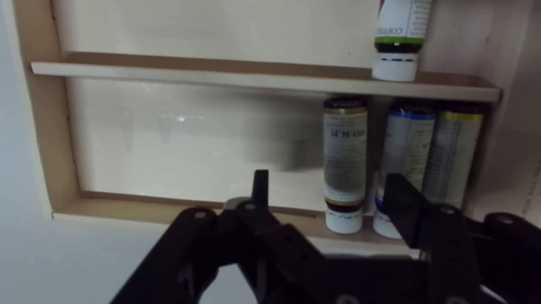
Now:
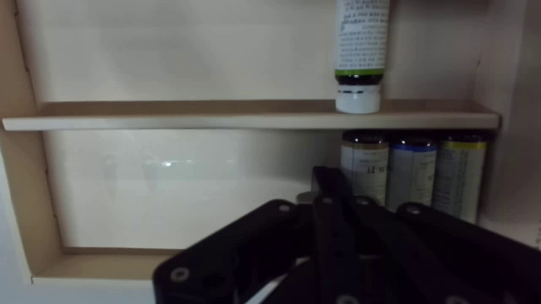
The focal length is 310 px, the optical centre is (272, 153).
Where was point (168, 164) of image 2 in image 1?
[182, 119]
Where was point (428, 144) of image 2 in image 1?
[428, 113]
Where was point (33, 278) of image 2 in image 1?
[53, 213]
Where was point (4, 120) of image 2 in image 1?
[32, 63]
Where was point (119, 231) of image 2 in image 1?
[133, 179]
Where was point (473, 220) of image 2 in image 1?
[463, 191]
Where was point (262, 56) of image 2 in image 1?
[278, 20]
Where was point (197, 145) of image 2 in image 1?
[210, 103]
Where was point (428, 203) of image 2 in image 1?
[422, 170]
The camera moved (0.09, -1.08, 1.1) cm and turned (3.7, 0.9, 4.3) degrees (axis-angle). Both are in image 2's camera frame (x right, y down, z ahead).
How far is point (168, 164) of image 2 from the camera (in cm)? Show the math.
Match in image 1: (182, 119)
Lens distortion: small
Without the rotation = (182, 119) rotated by (-3.7, -0.9, -4.3) degrees = (176, 146)
Shift in y = 146 - 164 = -18 px
Pixels from centre = 146 - 153 = -7 px
Depth = (focal length * move down - pixels from centre * move ahead) / shift = (310 * (-1.08) - (-7) * 1.1) / (-18) = (-334.8 - (-7.7)) / (-18) = -327.1 / (-18) = 18.2 cm
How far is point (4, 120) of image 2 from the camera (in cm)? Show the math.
Match in image 1: (32, 63)
Lens distortion: small
Without the rotation = (32, 63) rotated by (-3.7, -0.9, -4.3) degrees = (22, 102)
Shift in x = 22 - 4 = 18 px
Pixels from centre = 22 - 272 = -250 px
Depth = (focal length * move right - pixels from centre * move ahead) / shift = (310 * 0.09 - (-250) * 1.1) / 18 = (27.9 - (-275)) / 18 = 302.9 / 18 = 16.8 cm
